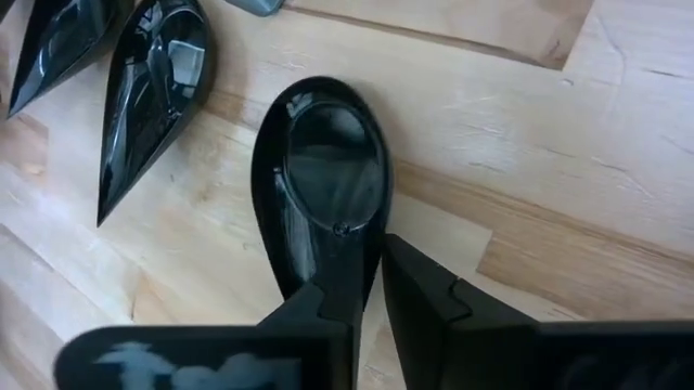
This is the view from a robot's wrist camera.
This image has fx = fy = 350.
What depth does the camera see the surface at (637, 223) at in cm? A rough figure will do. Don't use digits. eight centimetres
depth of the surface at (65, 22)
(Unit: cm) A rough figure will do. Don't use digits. sixteen centimetres
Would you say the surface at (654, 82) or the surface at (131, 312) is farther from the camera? the surface at (131, 312)
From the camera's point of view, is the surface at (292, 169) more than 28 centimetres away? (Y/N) N
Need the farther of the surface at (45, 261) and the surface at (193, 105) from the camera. the surface at (45, 261)
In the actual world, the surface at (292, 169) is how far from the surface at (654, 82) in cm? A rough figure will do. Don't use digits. ten centimetres
